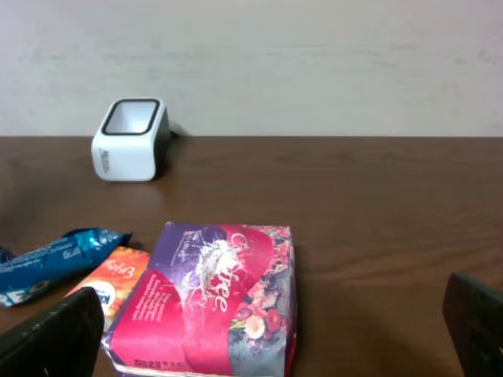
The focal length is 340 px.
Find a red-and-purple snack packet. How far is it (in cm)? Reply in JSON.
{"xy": [205, 320], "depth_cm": 21.9}
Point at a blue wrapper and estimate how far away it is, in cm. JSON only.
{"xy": [9, 278], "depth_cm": 27.4}
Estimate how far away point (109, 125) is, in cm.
47.6
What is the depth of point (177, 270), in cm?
25.5
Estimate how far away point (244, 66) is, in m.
0.54
